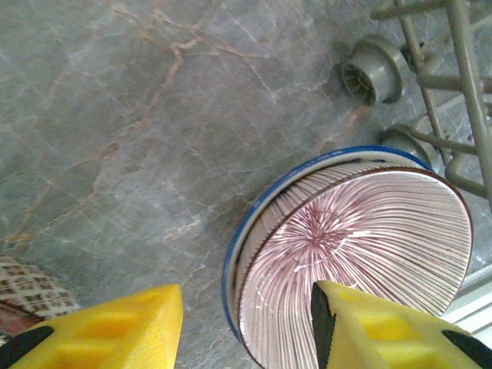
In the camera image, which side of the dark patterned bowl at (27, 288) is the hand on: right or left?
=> right
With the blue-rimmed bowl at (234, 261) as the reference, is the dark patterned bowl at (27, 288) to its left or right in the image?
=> left
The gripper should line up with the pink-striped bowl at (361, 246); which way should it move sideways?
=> right
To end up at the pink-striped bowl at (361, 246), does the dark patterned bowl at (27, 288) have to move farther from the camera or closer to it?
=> farther
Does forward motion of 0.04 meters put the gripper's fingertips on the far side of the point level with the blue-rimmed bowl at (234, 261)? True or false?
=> true
